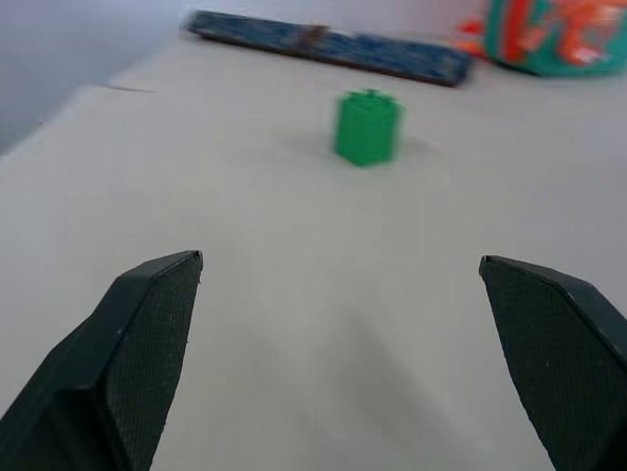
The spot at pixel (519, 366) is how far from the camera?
84 mm
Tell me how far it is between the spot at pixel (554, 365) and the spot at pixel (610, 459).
16 mm
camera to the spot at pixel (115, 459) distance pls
62 mm
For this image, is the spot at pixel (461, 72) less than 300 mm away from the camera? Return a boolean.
false
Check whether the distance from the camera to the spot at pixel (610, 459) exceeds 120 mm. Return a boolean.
false
